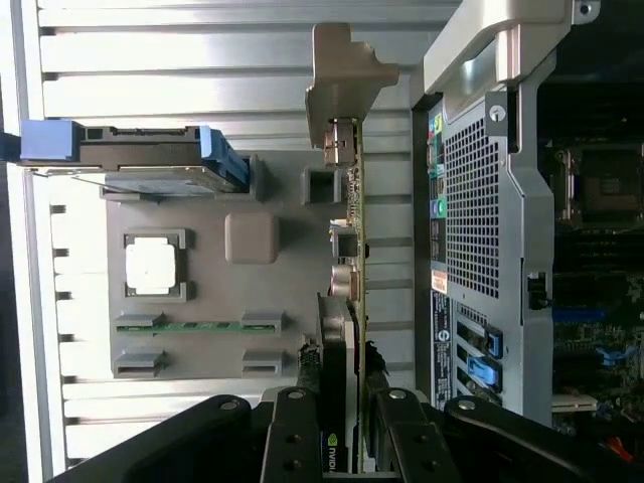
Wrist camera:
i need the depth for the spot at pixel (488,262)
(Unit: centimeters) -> 24.8 cm, roughly.
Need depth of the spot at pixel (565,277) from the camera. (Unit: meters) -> It's roughly 0.358 m from the lens.
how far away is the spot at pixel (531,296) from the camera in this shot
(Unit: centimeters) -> The camera is 20.5 cm from the spot at pixel (531,296).
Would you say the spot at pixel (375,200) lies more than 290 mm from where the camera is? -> Yes
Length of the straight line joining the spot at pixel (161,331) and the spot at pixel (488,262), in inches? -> Best guess: 10.3 in.
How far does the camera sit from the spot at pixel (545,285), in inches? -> The camera is 8.1 in from the spot at pixel (545,285).
